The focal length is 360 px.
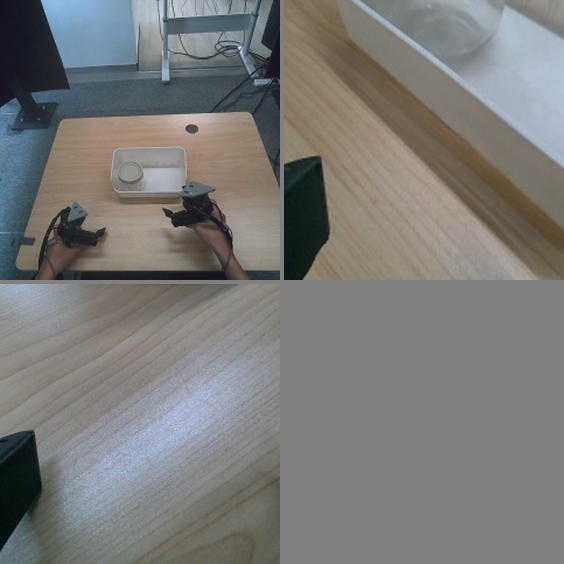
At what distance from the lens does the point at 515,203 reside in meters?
0.169

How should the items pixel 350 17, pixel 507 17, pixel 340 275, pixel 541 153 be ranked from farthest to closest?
pixel 507 17 → pixel 350 17 → pixel 340 275 → pixel 541 153

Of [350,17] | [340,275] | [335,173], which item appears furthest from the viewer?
[350,17]

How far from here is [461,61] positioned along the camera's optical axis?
23.3cm

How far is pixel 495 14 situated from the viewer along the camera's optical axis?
0.680 ft

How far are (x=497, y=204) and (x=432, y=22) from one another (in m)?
0.105

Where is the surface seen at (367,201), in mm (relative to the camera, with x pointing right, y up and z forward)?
(-27, -30, 175)

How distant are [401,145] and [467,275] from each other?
0.254 feet

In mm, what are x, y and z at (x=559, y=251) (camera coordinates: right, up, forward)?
(60, -49, 152)

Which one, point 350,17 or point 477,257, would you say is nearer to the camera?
point 477,257

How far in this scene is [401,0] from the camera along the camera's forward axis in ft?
0.633

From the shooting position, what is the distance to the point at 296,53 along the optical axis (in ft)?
0.825

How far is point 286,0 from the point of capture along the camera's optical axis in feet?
0.963

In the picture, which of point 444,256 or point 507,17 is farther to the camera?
point 507,17

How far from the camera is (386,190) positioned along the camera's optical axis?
178mm

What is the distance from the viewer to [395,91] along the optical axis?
222 millimetres

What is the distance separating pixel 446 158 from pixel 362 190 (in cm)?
4.5

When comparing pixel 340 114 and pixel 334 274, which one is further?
pixel 340 114

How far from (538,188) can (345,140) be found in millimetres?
107

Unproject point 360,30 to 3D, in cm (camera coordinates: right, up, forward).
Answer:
(-3.6, 6.3, 21.2)

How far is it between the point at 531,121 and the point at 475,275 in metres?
0.094

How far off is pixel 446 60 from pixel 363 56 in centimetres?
5.6

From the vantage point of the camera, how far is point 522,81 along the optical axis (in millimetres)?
219
